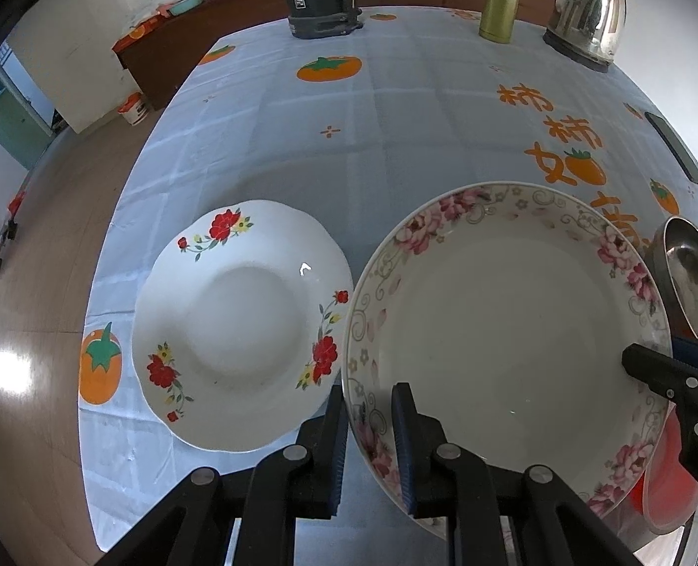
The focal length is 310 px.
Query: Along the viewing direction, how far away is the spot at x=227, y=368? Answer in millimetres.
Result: About 202 millimetres.
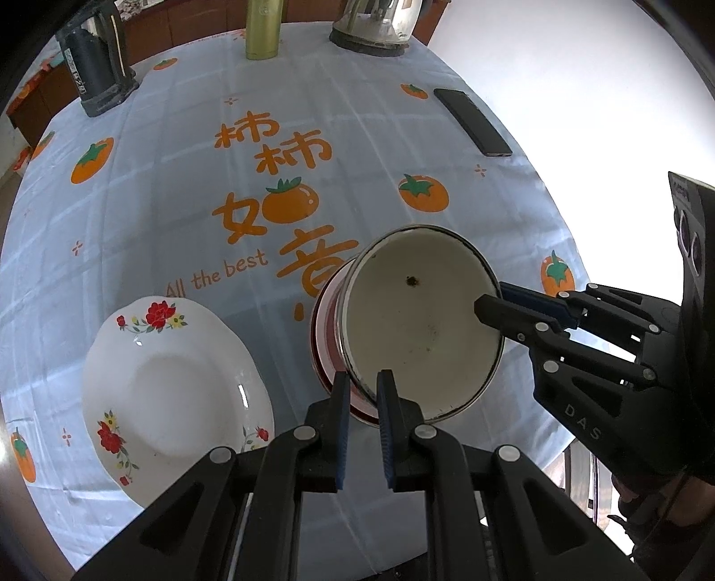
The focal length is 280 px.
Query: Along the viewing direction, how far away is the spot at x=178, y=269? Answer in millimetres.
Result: About 212 millimetres.
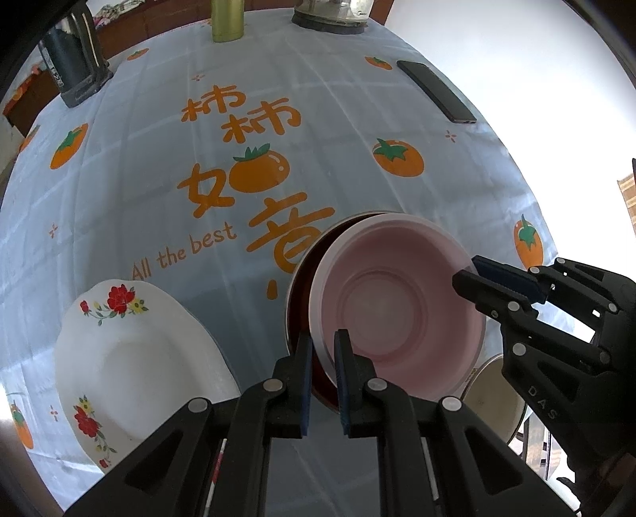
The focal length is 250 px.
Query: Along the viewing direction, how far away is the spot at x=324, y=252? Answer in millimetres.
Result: About 134 millimetres.
